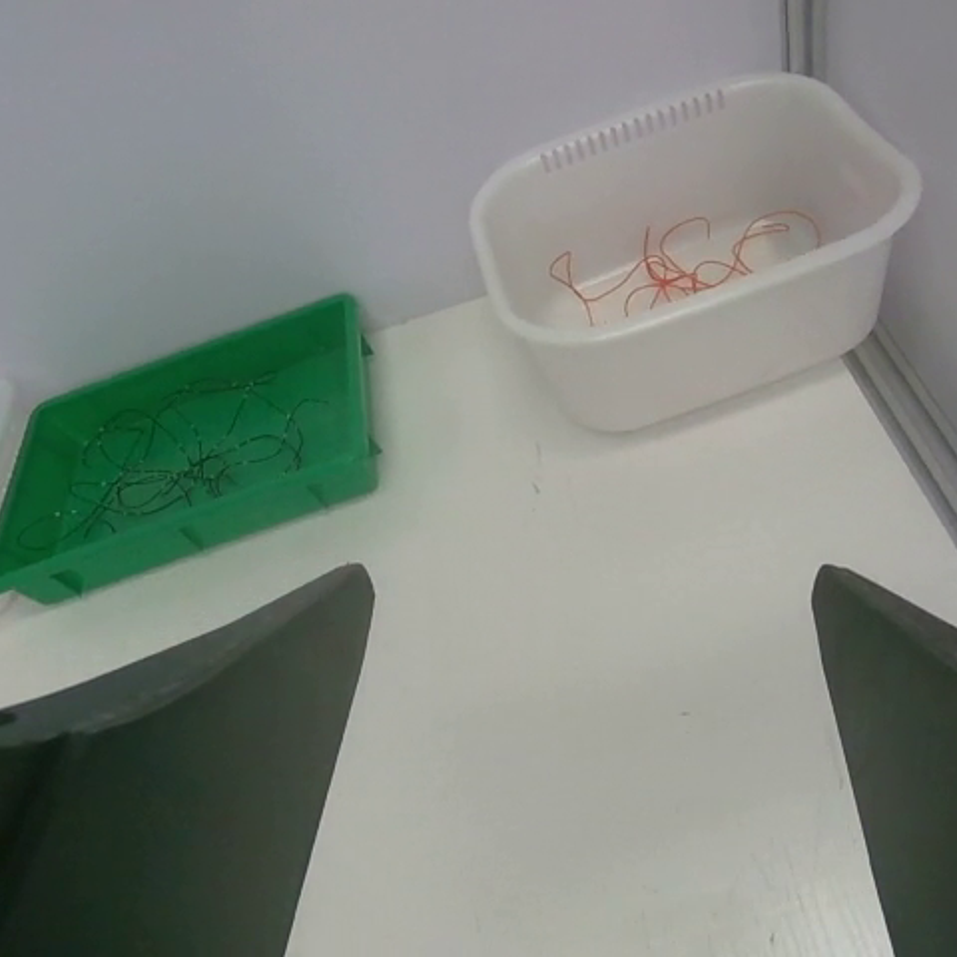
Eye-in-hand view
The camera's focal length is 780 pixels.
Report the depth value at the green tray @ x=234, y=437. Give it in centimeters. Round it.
The green tray @ x=234, y=437 sits about 81 cm away.
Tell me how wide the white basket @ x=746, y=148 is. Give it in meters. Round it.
The white basket @ x=746, y=148: about 0.34 m.
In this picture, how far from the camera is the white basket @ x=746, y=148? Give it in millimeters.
768 mm or so.
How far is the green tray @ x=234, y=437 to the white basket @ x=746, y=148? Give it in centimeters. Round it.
Roughly 60 cm.
